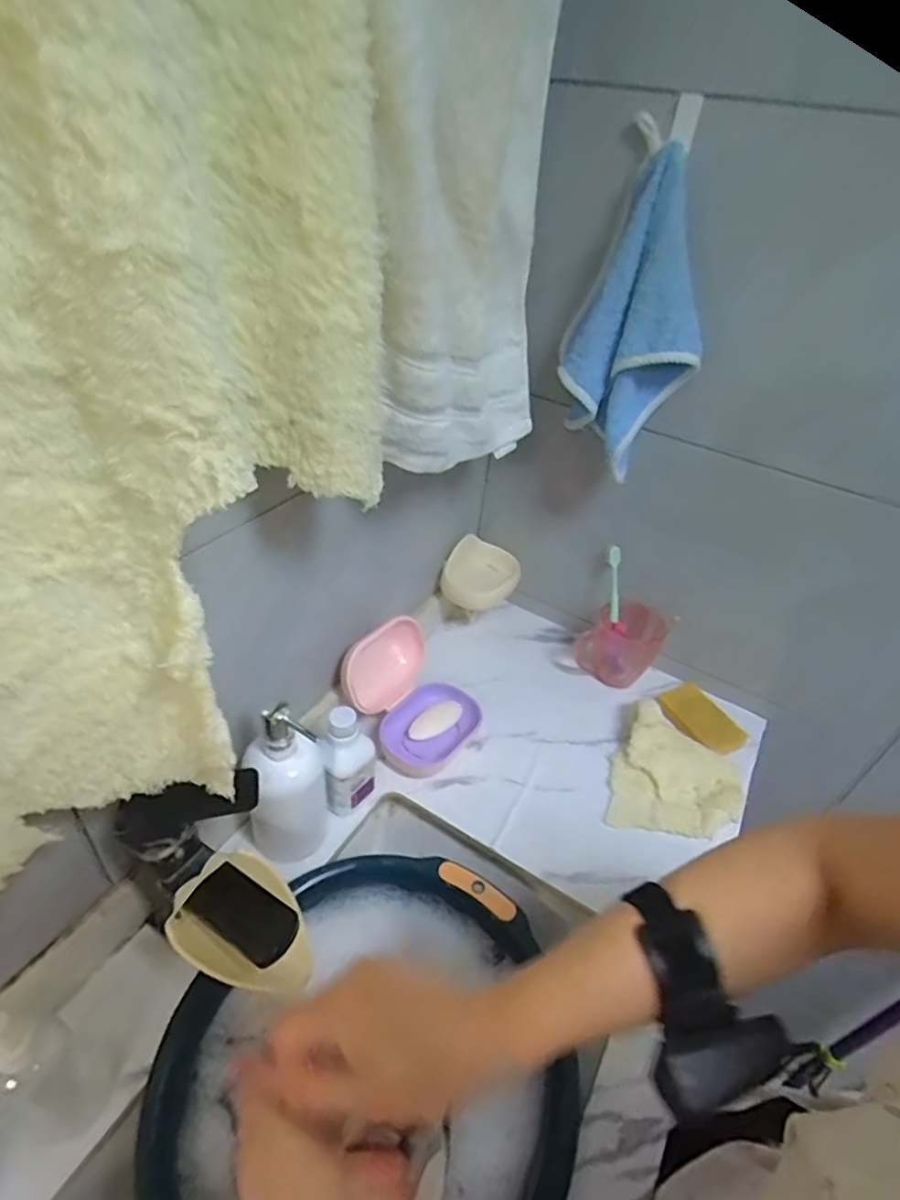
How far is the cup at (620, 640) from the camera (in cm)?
85.5
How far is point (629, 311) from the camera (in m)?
0.591
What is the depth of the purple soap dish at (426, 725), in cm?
74.5
